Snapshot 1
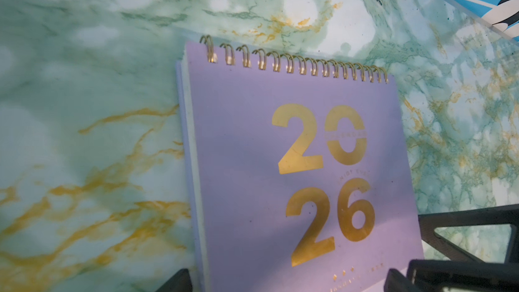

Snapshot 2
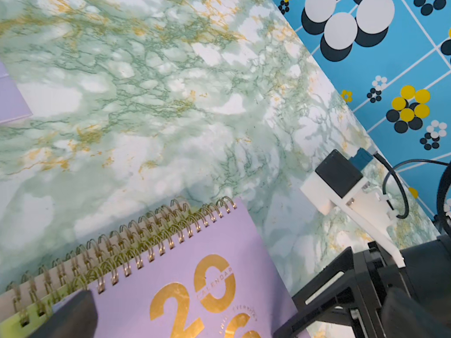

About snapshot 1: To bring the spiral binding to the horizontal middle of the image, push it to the left.
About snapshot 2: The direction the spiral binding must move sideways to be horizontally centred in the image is right.
